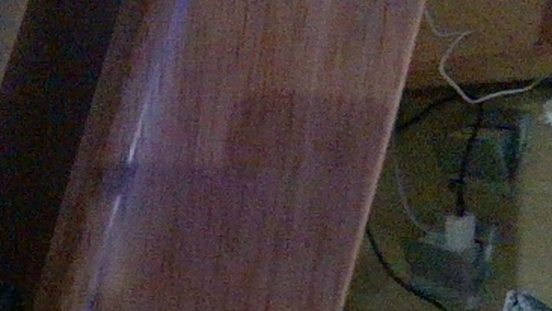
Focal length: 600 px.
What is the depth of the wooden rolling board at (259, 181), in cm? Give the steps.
True size ≈ 4.5 cm
Edge pixels: (84, 133), (367, 212)
Apparent size = √((367 - 84)² + (212 - 133)²) = 294 px
Depth = focal length × true size / apparent size = 600 × 4.5 / 294 = 9.2 cm
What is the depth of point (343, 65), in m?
0.091
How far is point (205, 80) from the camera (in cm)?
8.5
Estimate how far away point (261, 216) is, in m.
0.089
